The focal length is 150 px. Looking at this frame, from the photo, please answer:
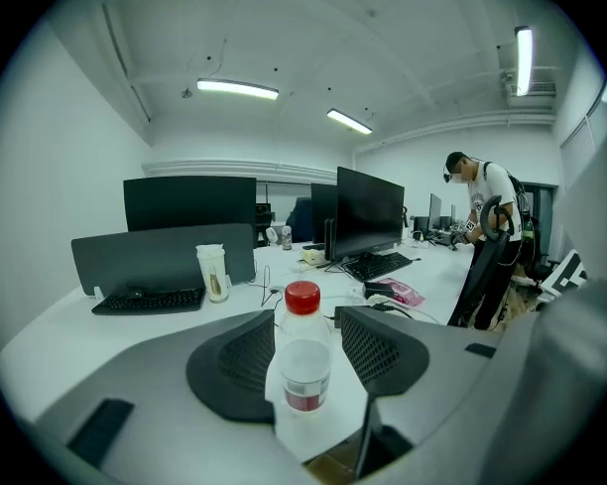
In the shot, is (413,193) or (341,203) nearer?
(341,203)

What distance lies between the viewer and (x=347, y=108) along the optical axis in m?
2.551

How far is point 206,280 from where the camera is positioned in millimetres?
423

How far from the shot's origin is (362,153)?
394.3 cm

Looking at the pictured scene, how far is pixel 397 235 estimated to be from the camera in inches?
34.29

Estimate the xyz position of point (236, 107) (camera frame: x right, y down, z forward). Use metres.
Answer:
(-1.359, -2.712, 2.223)

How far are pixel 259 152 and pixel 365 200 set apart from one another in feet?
10.289

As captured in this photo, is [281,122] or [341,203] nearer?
[341,203]

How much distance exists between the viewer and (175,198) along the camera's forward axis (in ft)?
1.640

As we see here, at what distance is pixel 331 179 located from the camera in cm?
404.5

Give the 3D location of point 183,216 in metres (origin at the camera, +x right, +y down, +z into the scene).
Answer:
(-0.510, -0.107, 0.533)

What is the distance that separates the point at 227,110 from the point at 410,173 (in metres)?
4.248

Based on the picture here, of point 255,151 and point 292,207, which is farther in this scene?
point 292,207

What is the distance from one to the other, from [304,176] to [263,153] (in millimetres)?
1221

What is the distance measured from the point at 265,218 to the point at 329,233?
7.562 ft

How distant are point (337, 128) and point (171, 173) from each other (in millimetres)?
3969

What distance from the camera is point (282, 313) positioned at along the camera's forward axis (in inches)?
16.66

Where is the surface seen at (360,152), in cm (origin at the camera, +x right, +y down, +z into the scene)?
(175.7, -278.2, 400.0)

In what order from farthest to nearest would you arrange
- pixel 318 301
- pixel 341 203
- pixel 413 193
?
pixel 413 193
pixel 341 203
pixel 318 301

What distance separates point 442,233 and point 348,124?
2.717m

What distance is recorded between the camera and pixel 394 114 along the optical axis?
251.9 cm

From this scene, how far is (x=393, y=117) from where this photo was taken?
2.636m

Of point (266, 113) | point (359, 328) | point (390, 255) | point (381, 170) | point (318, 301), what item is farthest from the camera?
point (381, 170)
